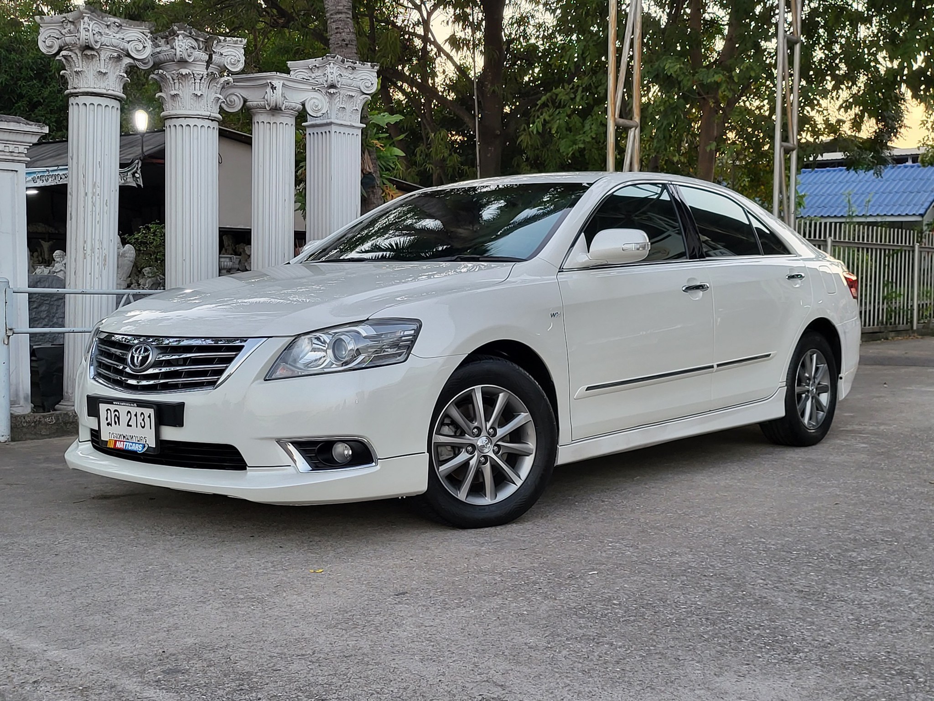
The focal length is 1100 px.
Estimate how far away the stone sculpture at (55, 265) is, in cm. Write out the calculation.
Endpoints: (34, 272), (65, 271)
True span ≈ 31.3 cm
Span in pixels = √((65 - 34)² + (272 - 271)²) = 31 px
Distance = focal length × true span / span in pixels = 1100 × 31.3 / 31 = 1110.6 cm
